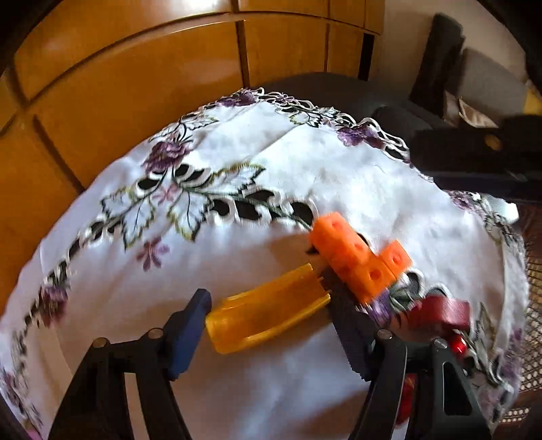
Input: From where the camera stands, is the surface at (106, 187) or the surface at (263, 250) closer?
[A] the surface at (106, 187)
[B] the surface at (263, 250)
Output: [B] the surface at (263, 250)
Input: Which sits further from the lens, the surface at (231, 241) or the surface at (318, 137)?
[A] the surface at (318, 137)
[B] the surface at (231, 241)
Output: [A] the surface at (318, 137)
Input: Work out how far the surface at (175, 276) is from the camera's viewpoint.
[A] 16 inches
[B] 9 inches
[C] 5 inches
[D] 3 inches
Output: [C] 5 inches
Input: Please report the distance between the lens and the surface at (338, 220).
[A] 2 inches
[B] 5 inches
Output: [B] 5 inches
